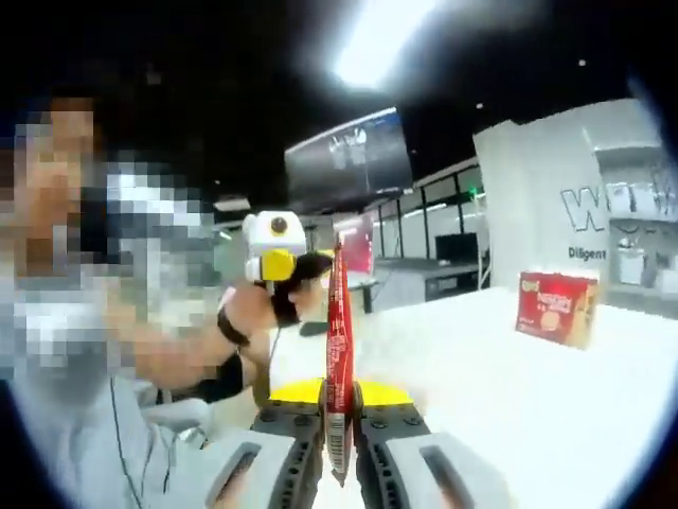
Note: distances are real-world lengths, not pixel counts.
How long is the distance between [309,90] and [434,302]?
2.133 m

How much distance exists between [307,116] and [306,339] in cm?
242.2

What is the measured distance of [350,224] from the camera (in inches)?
37.33

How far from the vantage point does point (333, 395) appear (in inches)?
3.73

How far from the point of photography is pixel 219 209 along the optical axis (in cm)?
409.9

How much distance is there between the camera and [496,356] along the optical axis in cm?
37.7

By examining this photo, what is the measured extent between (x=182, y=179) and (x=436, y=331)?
3956 mm

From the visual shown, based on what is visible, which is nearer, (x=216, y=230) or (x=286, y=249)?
(x=286, y=249)

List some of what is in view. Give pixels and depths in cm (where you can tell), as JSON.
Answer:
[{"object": "thin red coffee stick pouch", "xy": [337, 339], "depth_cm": 10.6}, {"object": "box", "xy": [556, 309]}]

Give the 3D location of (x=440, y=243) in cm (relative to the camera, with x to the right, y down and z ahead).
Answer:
(177.2, -53.9, 368.0)

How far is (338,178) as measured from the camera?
841 mm

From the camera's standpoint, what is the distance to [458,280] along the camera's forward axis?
2.383 m

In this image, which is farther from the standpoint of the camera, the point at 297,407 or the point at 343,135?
the point at 343,135

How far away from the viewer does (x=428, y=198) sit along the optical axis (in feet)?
13.798

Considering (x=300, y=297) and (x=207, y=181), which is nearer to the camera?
(x=300, y=297)

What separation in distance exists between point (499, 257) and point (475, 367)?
2516 millimetres

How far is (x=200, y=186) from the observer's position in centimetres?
314.8

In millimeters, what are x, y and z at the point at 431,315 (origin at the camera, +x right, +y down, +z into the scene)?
(324, 148, 740)
